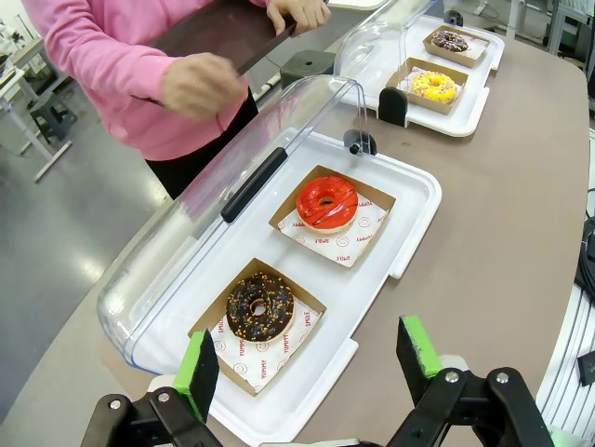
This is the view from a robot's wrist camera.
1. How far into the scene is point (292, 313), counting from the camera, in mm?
About 439 millimetres.
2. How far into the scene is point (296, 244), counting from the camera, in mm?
About 500 millimetres.
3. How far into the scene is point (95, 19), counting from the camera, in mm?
About 446 millimetres.
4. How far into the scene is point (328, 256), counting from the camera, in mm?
About 474 millimetres.
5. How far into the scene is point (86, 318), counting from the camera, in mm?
About 1559 millimetres.
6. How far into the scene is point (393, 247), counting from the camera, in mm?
About 463 millimetres.
